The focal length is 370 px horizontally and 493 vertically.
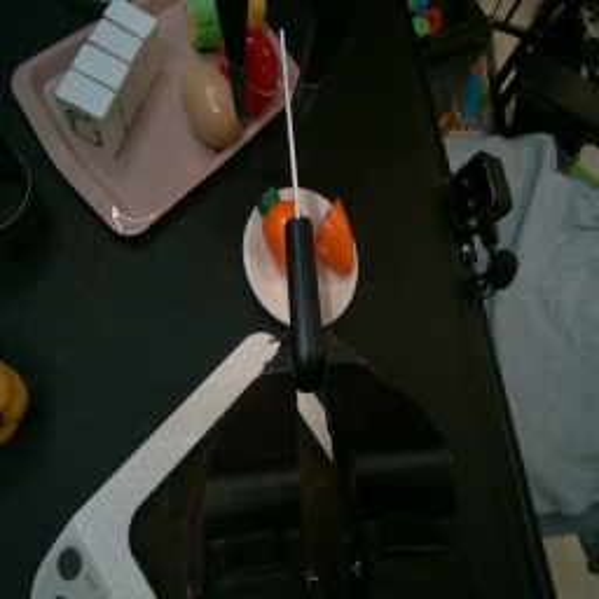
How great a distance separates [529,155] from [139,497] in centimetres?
72.9

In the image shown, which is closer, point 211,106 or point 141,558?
point 141,558

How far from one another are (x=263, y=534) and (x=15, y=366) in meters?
0.245

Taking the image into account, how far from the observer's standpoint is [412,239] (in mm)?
350

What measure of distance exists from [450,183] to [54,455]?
0.383 meters

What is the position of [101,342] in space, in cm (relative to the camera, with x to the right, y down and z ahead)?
(-13.9, 2.2, 25.5)

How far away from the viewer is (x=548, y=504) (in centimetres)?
46.3

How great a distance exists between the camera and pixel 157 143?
0.306m

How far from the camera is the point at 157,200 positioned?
0.292 m

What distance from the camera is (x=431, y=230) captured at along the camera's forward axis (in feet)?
1.181

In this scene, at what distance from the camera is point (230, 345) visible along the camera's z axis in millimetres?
275

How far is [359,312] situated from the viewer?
31.3cm

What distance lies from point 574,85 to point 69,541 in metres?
0.782

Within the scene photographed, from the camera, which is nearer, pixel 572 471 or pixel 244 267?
pixel 244 267

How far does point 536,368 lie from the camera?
49.1 centimetres

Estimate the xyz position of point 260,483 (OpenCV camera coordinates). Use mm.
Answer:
(-8, 28, 74)

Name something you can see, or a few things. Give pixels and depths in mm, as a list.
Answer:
- small white plate (263, 263): 292 mm
- carrot (340, 230): 292 mm

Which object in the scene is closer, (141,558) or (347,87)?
(141,558)
